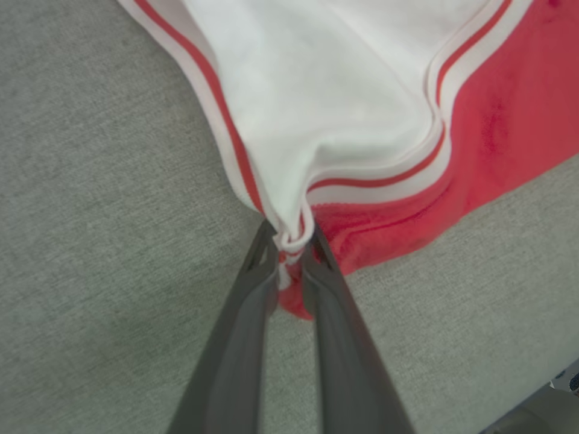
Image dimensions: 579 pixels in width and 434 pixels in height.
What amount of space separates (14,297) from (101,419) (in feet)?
0.20

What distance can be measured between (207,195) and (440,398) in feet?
0.50

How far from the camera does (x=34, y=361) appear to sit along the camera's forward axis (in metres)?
0.11

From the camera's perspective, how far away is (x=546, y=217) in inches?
5.63

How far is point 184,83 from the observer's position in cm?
10.4

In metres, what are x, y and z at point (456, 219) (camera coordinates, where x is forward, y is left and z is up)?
(0.129, -0.072, -0.001)

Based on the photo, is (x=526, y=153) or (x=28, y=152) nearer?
(x=28, y=152)

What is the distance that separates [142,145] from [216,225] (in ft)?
0.13

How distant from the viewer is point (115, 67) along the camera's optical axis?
3.92 inches

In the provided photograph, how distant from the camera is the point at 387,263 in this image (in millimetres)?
129

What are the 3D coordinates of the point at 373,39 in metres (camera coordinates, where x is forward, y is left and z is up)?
(0.112, -0.032, 0.069)

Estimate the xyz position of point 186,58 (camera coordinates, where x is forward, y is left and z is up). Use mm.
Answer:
(101, 37, 57)

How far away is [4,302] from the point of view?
101mm

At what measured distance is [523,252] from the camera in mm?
143

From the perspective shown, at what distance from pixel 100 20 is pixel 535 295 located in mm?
229

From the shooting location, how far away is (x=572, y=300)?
0.16 metres

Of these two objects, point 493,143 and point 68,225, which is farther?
point 493,143

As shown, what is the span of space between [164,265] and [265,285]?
0.05 metres

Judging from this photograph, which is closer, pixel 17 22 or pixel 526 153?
pixel 17 22

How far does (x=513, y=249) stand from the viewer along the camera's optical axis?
0.464 feet

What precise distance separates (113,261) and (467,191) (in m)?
0.14
